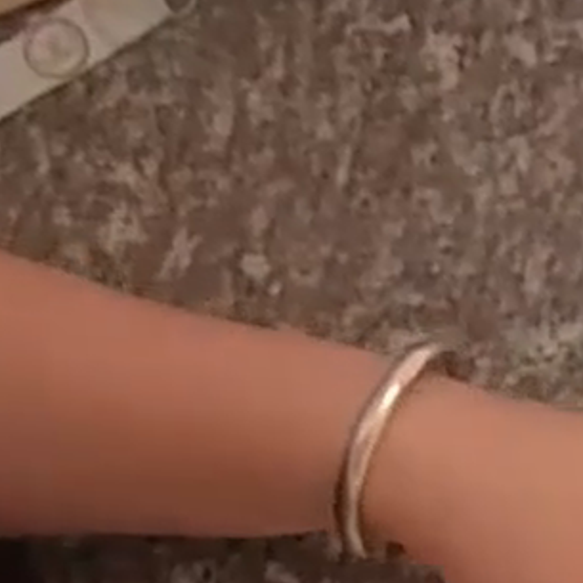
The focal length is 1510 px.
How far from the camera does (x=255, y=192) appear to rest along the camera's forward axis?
1.580 feet

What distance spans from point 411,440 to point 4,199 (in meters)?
0.207

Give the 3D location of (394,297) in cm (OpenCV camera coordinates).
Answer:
(3.2, 0.2, 46.1)

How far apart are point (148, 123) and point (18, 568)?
148 millimetres

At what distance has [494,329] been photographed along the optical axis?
451 millimetres

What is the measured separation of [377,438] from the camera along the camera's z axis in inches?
13.47

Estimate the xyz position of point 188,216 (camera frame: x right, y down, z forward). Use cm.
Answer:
(-3.3, -2.4, 48.3)

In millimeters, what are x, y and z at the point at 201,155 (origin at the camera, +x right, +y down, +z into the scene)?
(-29, -44, 489)

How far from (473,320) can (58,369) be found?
0.446 feet

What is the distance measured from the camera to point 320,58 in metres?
0.497

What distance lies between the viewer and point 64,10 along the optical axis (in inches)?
20.18

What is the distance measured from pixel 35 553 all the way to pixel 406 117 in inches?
6.93

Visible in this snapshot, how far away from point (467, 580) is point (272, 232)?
0.554ft

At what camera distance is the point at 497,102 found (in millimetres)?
481

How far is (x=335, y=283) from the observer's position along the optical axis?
0.466 m

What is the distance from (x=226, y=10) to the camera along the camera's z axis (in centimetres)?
51.1

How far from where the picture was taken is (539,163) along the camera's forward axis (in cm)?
47.1
